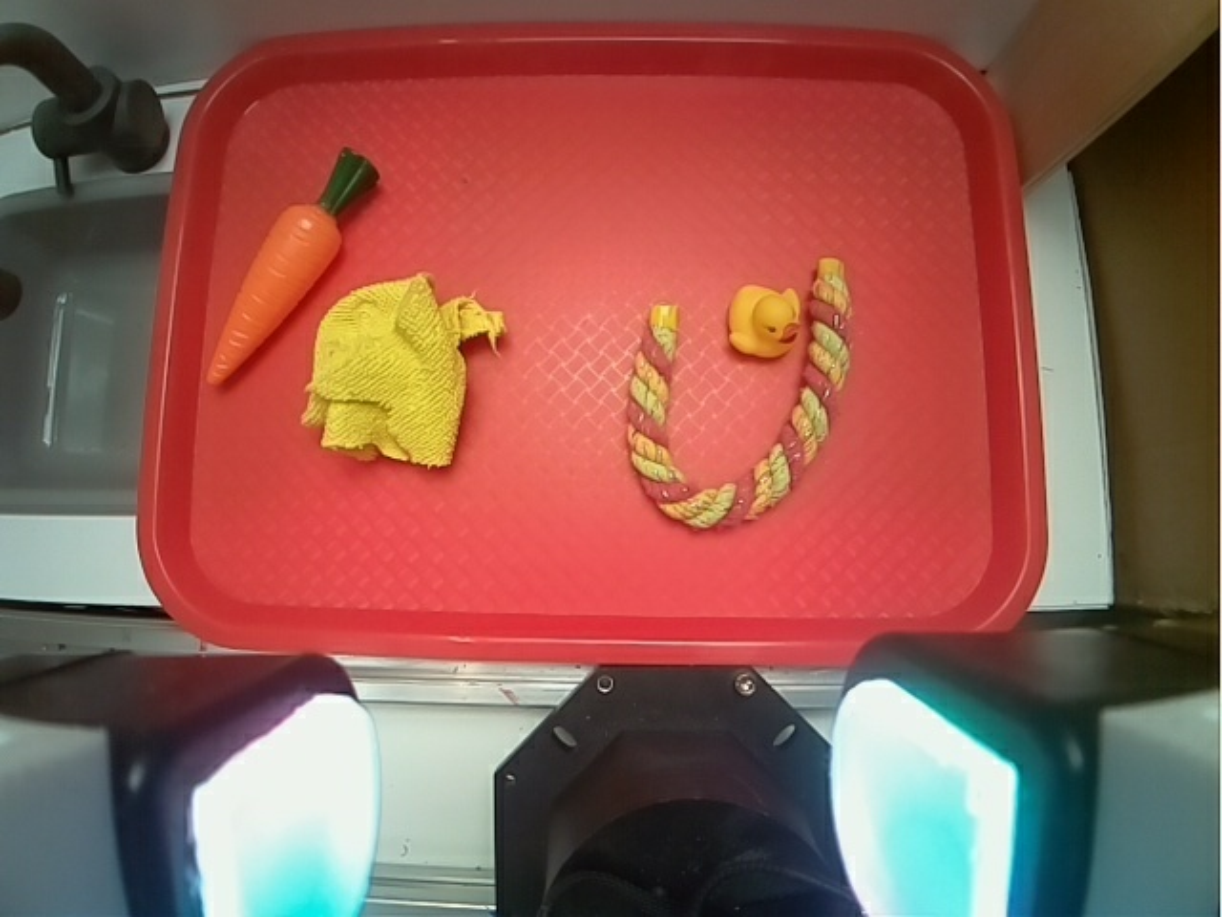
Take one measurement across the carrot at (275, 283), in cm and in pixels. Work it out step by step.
Physical size ≈ 12.8 cm
Edge pixels: (209, 383), (361, 155)
Size in the image = √((361 − 209)² + (383 − 155)²) = 274 px
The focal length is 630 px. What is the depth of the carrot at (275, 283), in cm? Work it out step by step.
Distance = focal length × physical size ÷ size in the image = 630 × 12.8 ÷ 274 = 29.4 cm
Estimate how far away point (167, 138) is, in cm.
31.2
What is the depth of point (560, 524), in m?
0.289
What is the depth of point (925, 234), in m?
0.299
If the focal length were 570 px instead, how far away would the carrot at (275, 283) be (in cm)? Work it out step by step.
Distance = focal length × physical size ÷ size in the image = 570 × 12.8 ÷ 274 = 26.6 cm
